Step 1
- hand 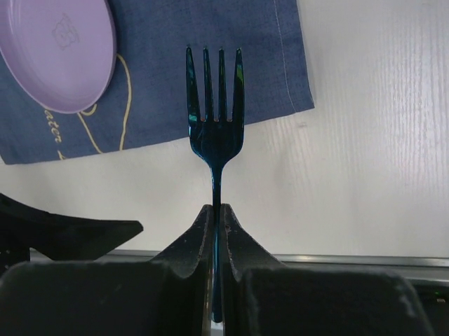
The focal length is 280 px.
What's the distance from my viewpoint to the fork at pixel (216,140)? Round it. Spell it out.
Twelve centimetres.

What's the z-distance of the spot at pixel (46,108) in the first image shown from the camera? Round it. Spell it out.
Forty-two centimetres.

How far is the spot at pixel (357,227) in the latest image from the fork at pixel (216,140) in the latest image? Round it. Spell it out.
Twenty-seven centimetres.

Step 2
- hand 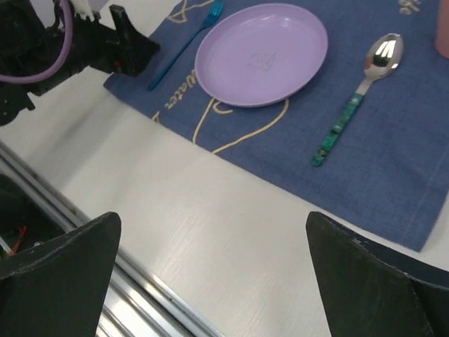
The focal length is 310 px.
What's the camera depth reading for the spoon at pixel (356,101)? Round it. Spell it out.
Forty-one centimetres.

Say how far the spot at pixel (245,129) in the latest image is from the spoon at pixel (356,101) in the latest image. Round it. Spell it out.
Fifteen centimetres.

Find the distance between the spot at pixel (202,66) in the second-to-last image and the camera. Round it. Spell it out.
Thirty-one centimetres.

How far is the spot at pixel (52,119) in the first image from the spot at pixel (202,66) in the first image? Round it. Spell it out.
Twenty-eight centimetres.

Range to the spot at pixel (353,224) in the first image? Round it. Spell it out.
Thirty-three centimetres.

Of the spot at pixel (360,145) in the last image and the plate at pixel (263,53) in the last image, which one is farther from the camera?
The plate at pixel (263,53) in the last image.

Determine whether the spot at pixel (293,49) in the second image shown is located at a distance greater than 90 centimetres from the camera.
No.

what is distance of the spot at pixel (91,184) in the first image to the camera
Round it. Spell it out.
Forty-six centimetres.

